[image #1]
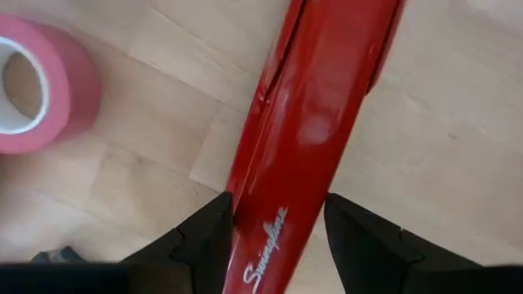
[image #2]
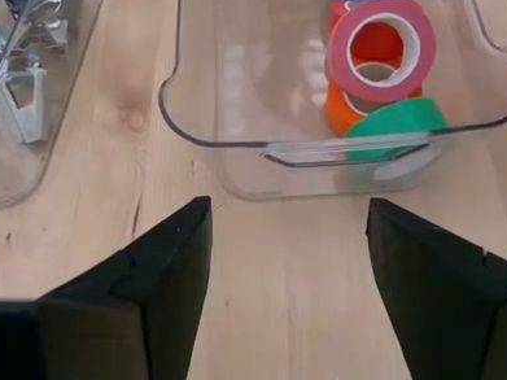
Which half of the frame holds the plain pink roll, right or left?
Right

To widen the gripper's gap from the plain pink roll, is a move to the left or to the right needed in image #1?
Right

